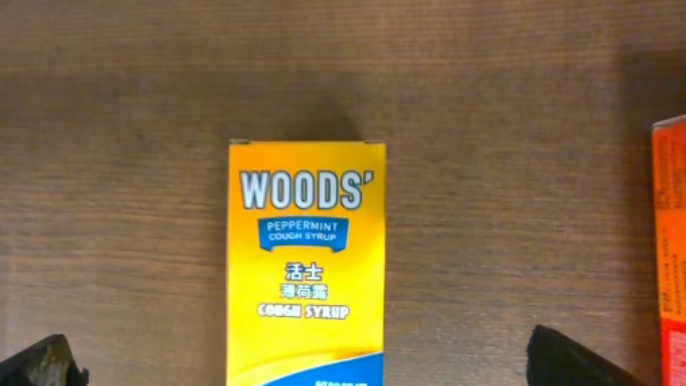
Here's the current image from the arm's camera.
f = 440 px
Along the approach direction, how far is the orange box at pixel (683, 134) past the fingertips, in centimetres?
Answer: 8.8 centimetres
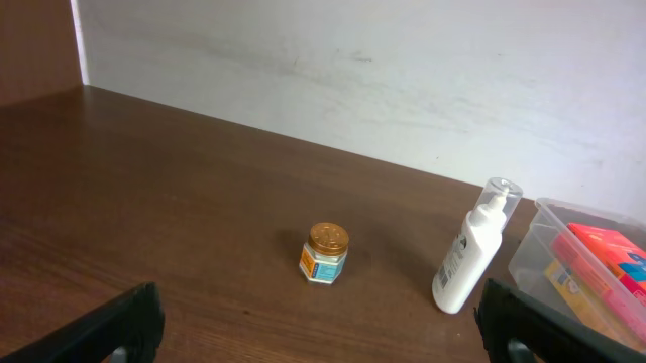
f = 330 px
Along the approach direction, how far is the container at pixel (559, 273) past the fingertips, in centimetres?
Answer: 18.5 centimetres
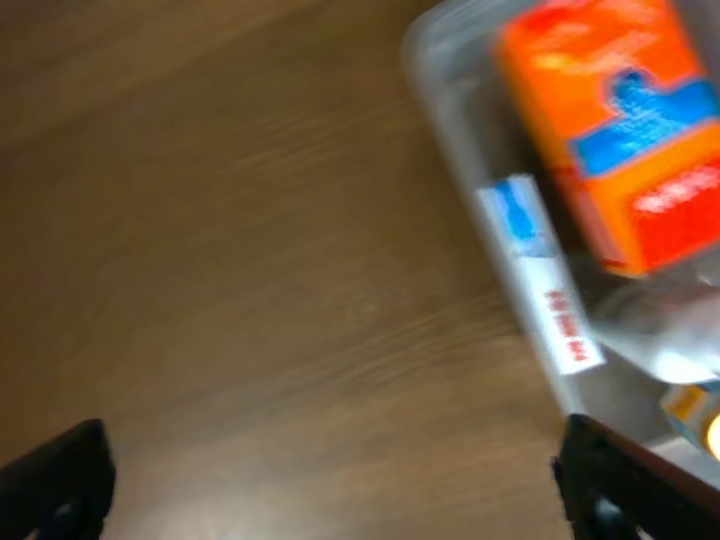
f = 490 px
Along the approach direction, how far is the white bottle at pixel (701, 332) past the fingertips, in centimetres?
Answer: 11.7 centimetres
